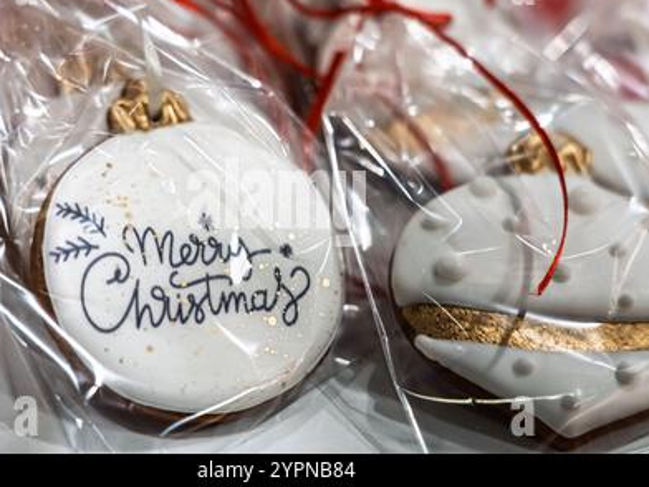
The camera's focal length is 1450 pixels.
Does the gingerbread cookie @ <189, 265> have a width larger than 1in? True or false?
true
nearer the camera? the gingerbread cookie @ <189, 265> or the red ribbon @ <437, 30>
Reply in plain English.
Looks like the gingerbread cookie.
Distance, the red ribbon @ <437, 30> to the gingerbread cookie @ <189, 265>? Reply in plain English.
My estimate is 4.5in.
